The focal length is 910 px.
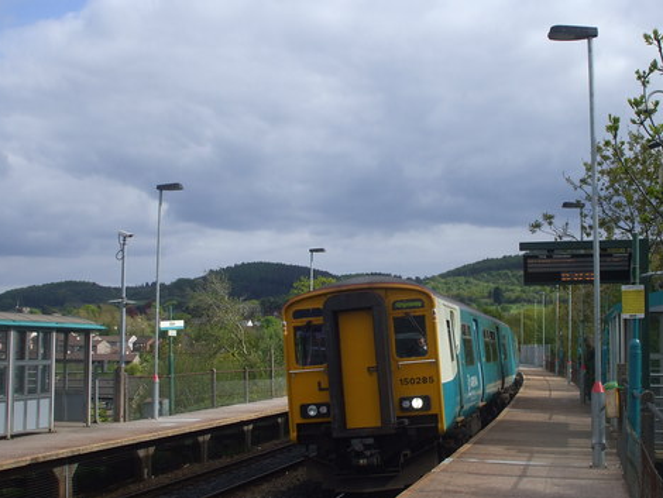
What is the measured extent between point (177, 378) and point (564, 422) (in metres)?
10.9

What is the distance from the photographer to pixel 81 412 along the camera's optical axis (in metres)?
21.0

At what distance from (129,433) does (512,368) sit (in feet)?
60.2

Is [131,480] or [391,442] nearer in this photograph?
[391,442]

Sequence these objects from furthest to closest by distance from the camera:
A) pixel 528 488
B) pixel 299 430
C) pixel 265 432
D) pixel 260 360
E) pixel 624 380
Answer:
1. pixel 260 360
2. pixel 265 432
3. pixel 624 380
4. pixel 299 430
5. pixel 528 488

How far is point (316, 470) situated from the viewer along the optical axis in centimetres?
1381

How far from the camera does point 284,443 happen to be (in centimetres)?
2294

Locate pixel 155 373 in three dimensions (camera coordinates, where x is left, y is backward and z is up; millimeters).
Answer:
(4947, -25977, -3506)

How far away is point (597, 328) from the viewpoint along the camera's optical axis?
16.4 meters

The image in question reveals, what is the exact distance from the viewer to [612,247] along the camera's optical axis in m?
18.9

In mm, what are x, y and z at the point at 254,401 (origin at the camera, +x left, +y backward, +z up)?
(2581, -30788, -5126)

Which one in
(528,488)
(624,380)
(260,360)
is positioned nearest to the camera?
(528,488)

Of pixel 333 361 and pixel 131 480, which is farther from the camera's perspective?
pixel 131 480

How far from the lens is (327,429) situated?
1340 centimetres

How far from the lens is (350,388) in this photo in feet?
43.4

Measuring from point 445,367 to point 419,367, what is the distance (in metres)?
0.53

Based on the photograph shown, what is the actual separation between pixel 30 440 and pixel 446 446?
7.48 metres

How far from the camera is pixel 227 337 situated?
46.4m

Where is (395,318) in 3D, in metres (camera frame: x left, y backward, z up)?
(-0.95, -13.42, -1.02)

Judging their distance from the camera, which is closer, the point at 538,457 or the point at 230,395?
the point at 538,457

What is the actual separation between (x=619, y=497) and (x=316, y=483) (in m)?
6.55

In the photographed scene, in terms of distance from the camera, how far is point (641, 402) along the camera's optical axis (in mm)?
9165

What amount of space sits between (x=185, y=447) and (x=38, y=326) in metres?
4.68
